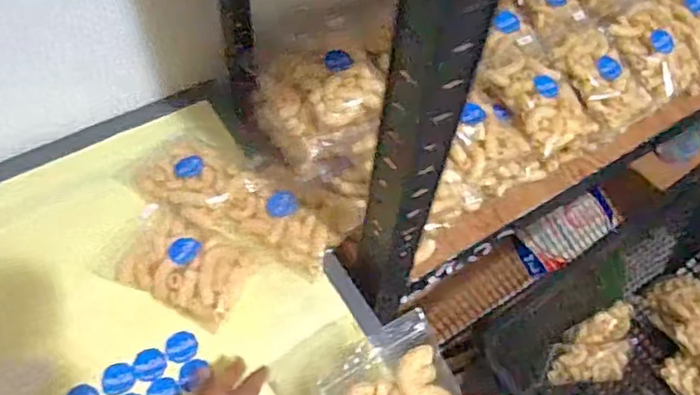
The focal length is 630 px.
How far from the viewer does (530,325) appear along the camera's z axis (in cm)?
97.8

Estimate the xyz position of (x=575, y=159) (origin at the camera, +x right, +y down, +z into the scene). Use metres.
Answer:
(0.254, -0.042, 0.712)

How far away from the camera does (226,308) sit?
1.836 feet

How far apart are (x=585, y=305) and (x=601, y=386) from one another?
120 millimetres

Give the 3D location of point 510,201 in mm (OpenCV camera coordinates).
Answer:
(176, 4, 694)

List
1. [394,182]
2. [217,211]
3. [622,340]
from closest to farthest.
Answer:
[394,182]
[217,211]
[622,340]

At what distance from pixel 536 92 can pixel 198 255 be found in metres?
0.375

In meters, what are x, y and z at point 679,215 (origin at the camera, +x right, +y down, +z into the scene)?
(0.521, 0.028, 1.000)

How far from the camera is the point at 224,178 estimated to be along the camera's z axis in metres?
0.616

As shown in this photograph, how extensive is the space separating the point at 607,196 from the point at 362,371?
74.7cm

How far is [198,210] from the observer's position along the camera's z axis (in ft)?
1.903

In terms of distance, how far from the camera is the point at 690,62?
71.1 cm

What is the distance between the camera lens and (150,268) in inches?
22.44

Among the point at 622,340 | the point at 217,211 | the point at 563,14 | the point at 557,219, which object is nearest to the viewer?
the point at 217,211

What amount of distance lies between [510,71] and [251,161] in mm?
294

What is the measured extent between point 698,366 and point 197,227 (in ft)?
2.434

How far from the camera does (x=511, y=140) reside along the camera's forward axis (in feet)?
2.073

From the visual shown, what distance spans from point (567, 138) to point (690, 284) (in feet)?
1.477

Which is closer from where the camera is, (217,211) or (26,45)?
(217,211)

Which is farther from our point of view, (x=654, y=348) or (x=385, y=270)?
(x=654, y=348)

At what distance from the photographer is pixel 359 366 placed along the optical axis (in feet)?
1.536

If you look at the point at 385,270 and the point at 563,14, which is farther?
the point at 563,14

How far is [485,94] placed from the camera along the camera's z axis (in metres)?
0.671
